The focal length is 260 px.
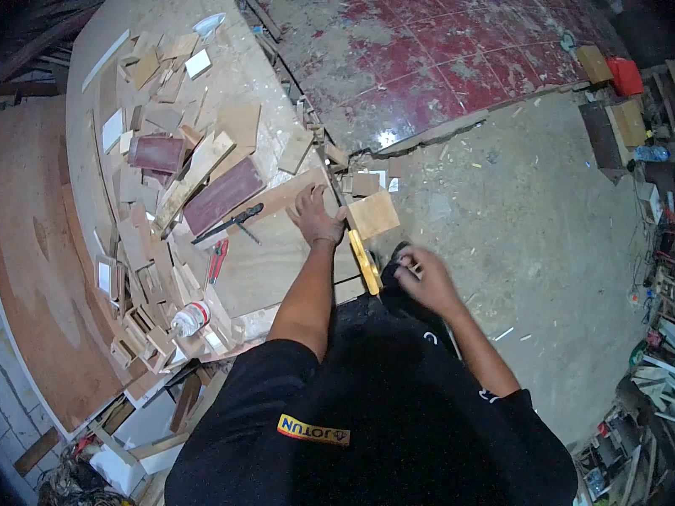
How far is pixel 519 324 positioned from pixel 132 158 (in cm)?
221.2

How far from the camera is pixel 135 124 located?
2.082ft

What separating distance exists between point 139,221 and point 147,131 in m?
0.319

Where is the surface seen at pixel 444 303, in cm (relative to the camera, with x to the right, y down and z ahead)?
(17.8, 8.4, 40.2)

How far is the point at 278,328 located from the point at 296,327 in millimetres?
26

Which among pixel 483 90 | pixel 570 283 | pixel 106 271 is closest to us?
pixel 106 271

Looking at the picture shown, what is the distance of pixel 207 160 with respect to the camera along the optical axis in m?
0.611

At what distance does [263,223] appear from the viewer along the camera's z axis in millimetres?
652

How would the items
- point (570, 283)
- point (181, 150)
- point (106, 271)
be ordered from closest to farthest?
point (181, 150)
point (106, 271)
point (570, 283)

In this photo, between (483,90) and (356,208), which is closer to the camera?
(356,208)

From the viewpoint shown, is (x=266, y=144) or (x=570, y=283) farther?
(x=570, y=283)

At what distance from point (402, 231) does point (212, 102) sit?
108.8 cm

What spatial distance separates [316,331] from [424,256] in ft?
0.718

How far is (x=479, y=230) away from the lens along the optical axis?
1.274 m

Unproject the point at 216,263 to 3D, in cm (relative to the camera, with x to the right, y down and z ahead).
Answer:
(-35.3, 2.8, 70.1)

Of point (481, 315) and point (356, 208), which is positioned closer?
point (356, 208)

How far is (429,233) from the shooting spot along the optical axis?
4.319 ft

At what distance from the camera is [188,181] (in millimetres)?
628

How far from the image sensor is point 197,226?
0.684m

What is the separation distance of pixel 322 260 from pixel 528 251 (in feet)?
4.640

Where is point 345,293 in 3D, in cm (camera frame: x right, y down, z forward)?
(2.2, 11.2, 71.0)

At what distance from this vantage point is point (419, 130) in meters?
1.111

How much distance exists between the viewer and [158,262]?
0.712 m
